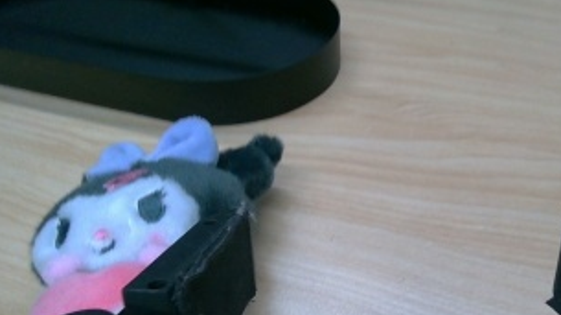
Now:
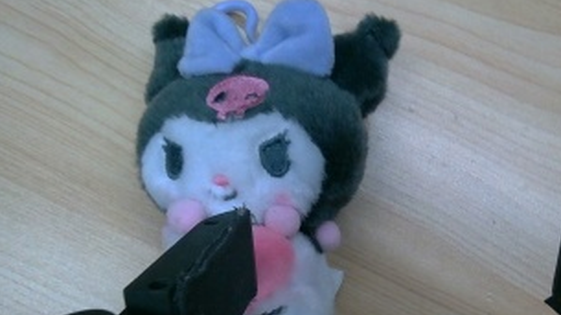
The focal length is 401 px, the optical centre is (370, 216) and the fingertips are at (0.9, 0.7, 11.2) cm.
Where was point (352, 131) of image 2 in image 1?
[228, 190]
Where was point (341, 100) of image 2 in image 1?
[221, 173]
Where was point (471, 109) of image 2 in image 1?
[363, 197]
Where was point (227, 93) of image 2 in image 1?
[120, 178]
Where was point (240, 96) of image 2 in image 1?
[130, 177]
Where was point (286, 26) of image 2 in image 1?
[176, 135]
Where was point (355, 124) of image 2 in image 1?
[233, 187]
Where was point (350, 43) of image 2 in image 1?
[237, 150]
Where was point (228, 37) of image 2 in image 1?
[131, 152]
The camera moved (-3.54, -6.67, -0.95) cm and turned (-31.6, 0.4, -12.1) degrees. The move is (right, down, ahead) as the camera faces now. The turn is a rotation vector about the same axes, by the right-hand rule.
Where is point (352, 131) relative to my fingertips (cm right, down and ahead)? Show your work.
Same point in image 1: (228, 190)
Lens distortion: small
Without the rotation = (228, 190) rotated by (31.6, -0.4, 12.1) degrees = (227, -109)
Shift in y = -109 − 131 = -240 px
Pixels from centre = -109 − 216 = -325 px
Depth = (focal length × move down − pixels from centre × move ahead) ÷ shift = (401 × (-6.67) − (-325) × (-0.95)) ÷ (-240) = (-2674.67 − 308.75) ÷ (-240) = -2983.42 ÷ (-240) = 12.4 cm
Right of the camera = (x − centre x) × depth ÷ focal length = (352 − 370) × 12.4 ÷ 401 = -0.6 cm
Down from the camera = (y − centre y) × depth ÷ focal length = (131 − 216) × 12.4 ÷ 401 = -2.6 cm
From the fingertips = (right, down, depth) − fingertips = (-0.6, -2.6, 12.4) − (0.9, 0.7, 11.2) = (-1.5, -3.3, 1.2) cm
Between the fingers? no
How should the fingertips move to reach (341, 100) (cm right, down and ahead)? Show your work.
Same point in image 1: (221, 173)
Lens distortion: small
Without the rotation = (221, 173) rotated by (31.6, -0.4, 12.1) degrees = (219, -138)
Shift in y = -138 − 100 = -238 px
Pixels from centre = -138 − 216 = -354 px
Depth = (focal length × move down − pixels from centre × move ahead) ÷ shift = (401 × (-6.67) − (-354) × (-0.95)) ÷ (-238) = (-2674.67 − 336.3) ÷ (-238) = -3010.97 ÷ (-238) = 12.7 cm
Right of the camera = (x − centre x) × depth ÷ focal length = (341 − 370) × 12.7 ÷ 401 = -0.9 cm
Down from the camera = (y − centre y) × depth ÷ focal length = (100 − 216) × 12.7 ÷ 401 = -3.7 cm
From the fingertips = (right, down, depth) − fingertips = (-0.9, -3.7, 12.7) − (0.9, 0.7, 11.2) = (-1.8, -4.4, 1.5) cm
Between the fingers? no
